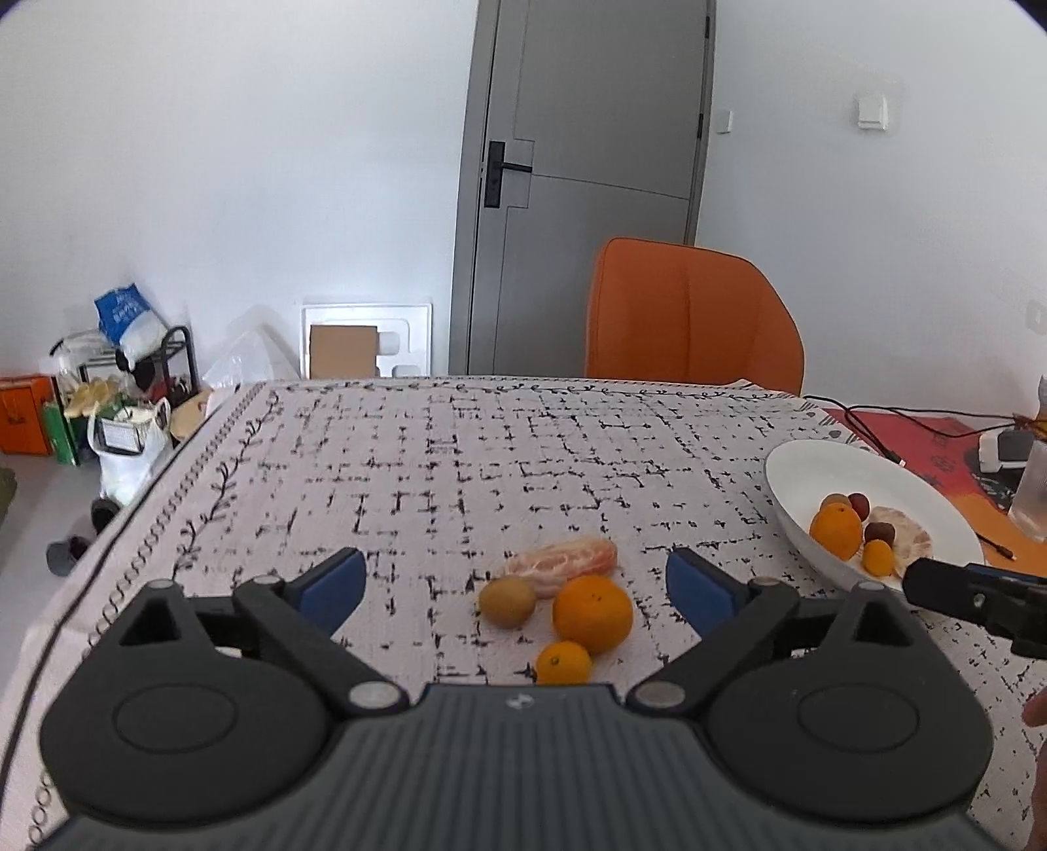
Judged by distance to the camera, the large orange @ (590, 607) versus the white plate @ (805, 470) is closer.
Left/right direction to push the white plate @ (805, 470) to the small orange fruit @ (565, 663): left.
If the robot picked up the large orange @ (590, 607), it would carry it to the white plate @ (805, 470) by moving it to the right in the frame.
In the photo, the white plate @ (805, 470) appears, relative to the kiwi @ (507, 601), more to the right.
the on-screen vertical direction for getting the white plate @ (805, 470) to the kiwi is down
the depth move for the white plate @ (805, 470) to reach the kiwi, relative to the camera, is closer
